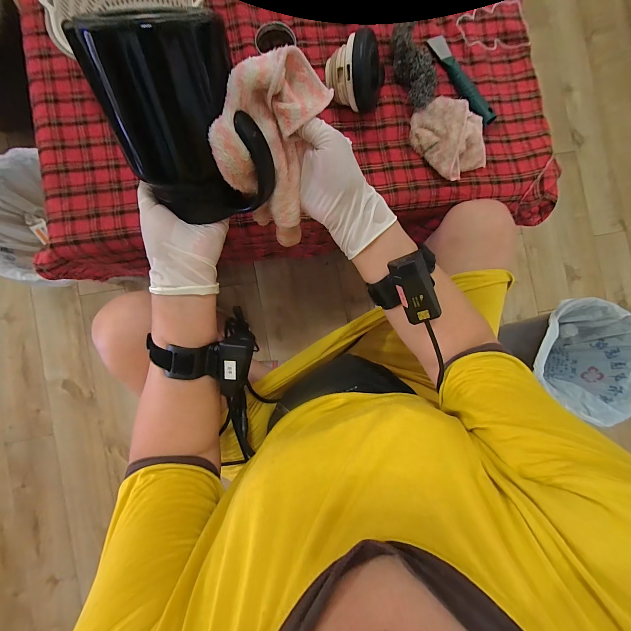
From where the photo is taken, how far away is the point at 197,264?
0.969ft

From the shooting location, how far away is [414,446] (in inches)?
9.69

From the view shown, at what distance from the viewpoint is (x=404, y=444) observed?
0.824 ft

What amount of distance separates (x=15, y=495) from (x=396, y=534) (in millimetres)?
1113

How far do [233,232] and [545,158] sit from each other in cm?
50.7

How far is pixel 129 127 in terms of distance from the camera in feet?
0.815

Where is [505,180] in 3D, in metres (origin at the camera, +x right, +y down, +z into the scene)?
(0.303, -0.216, 0.461)

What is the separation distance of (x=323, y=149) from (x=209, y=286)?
0.176 meters

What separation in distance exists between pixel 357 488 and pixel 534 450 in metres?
0.132

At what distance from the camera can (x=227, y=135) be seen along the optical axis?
243 mm

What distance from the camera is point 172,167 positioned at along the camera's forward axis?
28.3cm

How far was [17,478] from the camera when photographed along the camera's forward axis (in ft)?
2.616

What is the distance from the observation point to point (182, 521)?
0.254 m

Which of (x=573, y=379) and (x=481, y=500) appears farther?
(x=573, y=379)

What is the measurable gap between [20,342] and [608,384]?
1572mm

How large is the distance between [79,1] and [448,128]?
0.511 m

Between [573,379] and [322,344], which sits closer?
[322,344]

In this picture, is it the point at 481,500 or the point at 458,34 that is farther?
the point at 458,34

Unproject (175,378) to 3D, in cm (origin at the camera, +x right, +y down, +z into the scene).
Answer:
(-14.9, 6.7, 30.6)

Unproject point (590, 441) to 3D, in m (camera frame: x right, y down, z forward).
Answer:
(0.193, 0.089, 0.204)

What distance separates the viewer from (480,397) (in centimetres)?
27.0

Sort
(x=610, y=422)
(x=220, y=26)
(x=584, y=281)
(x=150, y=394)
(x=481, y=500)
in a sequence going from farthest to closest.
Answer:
(x=584, y=281) → (x=610, y=422) → (x=150, y=394) → (x=220, y=26) → (x=481, y=500)

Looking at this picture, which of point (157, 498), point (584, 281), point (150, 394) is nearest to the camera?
point (157, 498)
